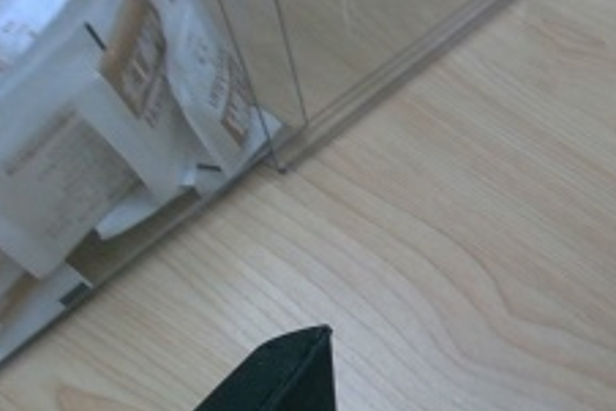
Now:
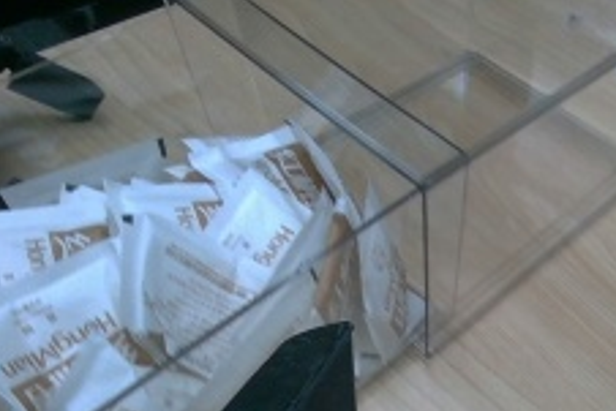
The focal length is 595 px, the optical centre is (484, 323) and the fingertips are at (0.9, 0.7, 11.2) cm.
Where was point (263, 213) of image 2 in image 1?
[50, 0]
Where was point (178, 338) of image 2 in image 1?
out of view
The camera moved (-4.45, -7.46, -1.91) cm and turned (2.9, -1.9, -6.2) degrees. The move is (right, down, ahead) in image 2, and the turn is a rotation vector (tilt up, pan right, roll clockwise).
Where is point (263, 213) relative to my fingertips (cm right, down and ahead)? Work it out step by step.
Same point in image 1: (50, 0)
Lens distortion: small
Without the rotation = (50, 0) rotated by (-2.9, 1.9, 6.2) degrees = (124, 3)
Disparity in y = 3 - 213 = -210 px
Pixels from centre = 3 - 323 = -320 px
Depth = (focal length * move down - pixels from centre * move ahead) / disparity = (595 * (-7.46) - (-320) * (-1.91)) / (-210) = (-4438.7 - 611.2) / (-210) = -5049.9 / (-210) = 24.0 cm
Right of the camera = (x - centre x) * depth / focal length = (263 - 484) * 24.0 / 595 = -8.9 cm
Down from the camera = (y - centre y) * depth / focal length = (213 - 323) * 24.0 / 595 = -4.4 cm
From the fingertips = (right, down, depth) - fingertips = (-8.9, -4.4, 24.0) - (0.9, 0.7, 11.2) = (-9.8, -5.1, 12.8) cm
Between the fingers? no
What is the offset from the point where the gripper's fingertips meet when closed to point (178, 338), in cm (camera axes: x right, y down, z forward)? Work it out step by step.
Same point in image 1: out of view, so can't triangulate
Depth ~ 20.4 cm
Right of the camera = (x - centre x) * depth / focal length = (178 - 484) * 20.4 / 595 = -10.5 cm
Down from the camera = (y - centre y) * depth / focal length = (338 - 323) * 20.4 / 595 = 0.5 cm
From the fingertips = (right, down, depth) - fingertips = (-10.5, 0.5, 20.4) - (0.9, 0.7, 11.2) = (-11.4, -0.2, 9.2) cm
Between the fingers? no
